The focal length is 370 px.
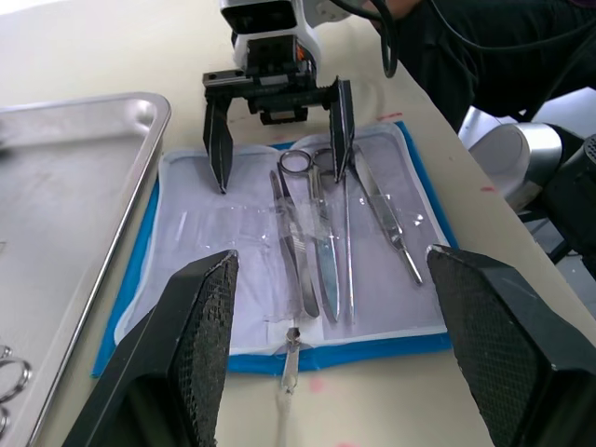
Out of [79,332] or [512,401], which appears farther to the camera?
[79,332]

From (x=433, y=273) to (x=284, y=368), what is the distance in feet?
0.30

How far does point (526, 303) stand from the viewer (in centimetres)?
6.5

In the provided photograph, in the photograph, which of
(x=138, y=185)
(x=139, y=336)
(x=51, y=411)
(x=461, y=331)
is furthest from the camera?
(x=138, y=185)

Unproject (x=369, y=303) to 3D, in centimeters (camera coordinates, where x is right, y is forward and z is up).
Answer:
(3.4, 17.8, -3.9)

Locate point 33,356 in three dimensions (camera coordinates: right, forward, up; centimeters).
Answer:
(-13.8, 18.8, -7.0)

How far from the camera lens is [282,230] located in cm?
21.9

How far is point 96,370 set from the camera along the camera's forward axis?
0.17 metres

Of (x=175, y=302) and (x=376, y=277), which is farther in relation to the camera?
(x=376, y=277)

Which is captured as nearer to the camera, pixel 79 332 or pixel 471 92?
pixel 79 332

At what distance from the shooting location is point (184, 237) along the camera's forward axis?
0.722 feet

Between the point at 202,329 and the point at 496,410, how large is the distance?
57mm

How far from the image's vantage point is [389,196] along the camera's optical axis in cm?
22.2

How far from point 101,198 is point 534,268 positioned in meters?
0.27

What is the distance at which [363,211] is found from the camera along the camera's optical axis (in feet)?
0.72

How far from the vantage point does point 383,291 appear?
181 mm

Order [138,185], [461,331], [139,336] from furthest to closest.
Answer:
1. [138,185]
2. [461,331]
3. [139,336]

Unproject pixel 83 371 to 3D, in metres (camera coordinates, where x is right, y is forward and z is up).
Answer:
(-0.102, 0.170, -0.070)

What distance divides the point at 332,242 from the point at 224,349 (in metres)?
0.13

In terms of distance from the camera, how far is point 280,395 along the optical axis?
0.16 m

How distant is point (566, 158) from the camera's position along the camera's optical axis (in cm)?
35.9

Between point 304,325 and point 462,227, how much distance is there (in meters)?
0.10

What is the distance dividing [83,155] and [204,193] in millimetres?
133
